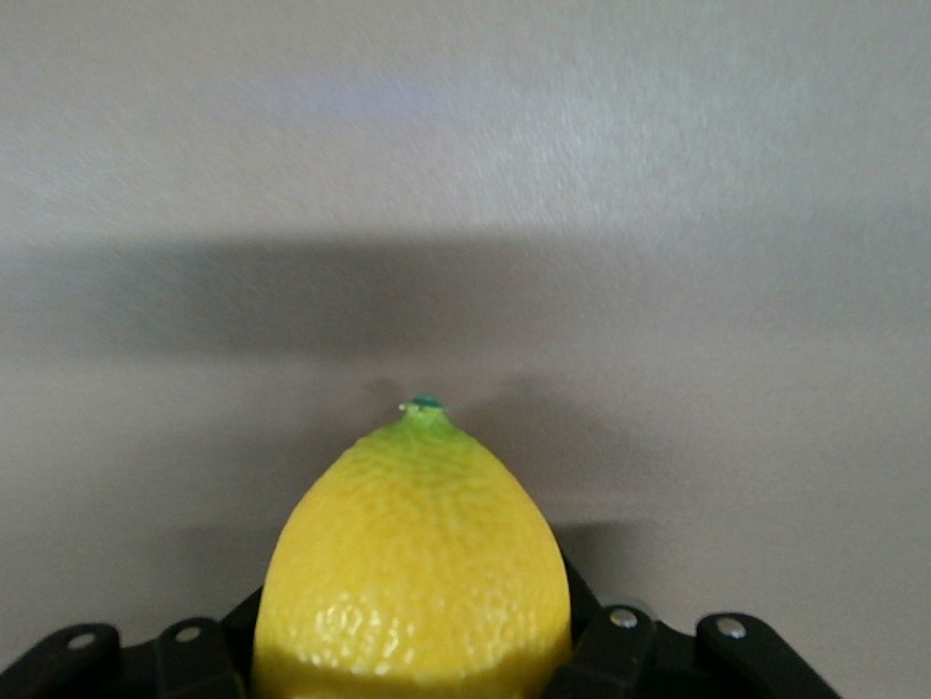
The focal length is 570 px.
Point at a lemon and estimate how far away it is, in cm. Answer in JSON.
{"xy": [415, 581], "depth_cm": 9.2}
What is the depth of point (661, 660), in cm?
10.4
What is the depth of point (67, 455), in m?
0.147
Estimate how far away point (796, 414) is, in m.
0.143
